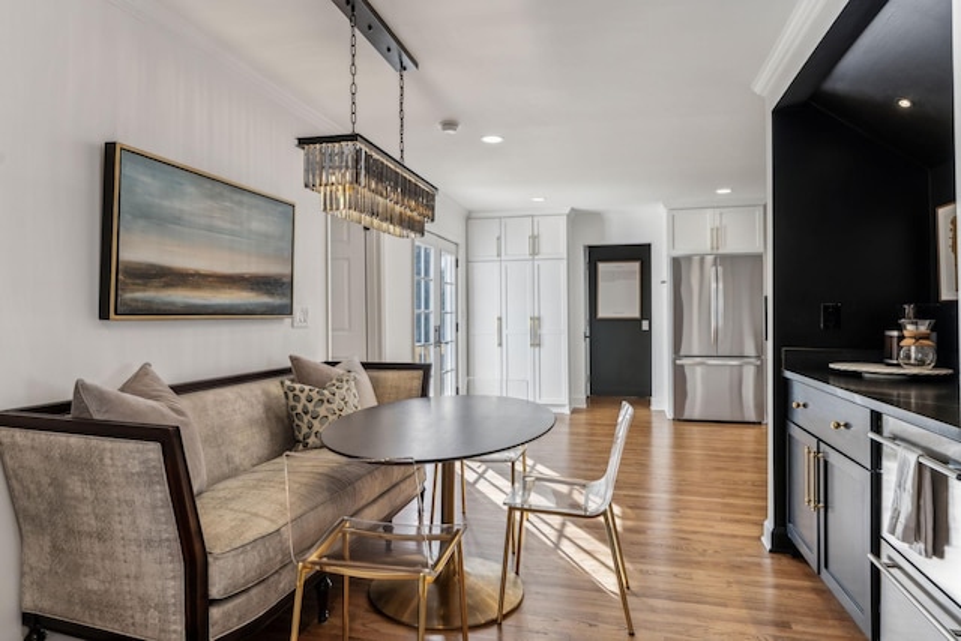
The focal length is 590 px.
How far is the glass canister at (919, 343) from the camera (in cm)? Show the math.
Edges: (917, 318), (917, 367)
Actual span ≈ 20.0 cm
Span in pixels = 367 - 318 = 49 px
Depth = focal length × actual span / span in pixels = 590 × 20.0 / 49 = 240.8 cm
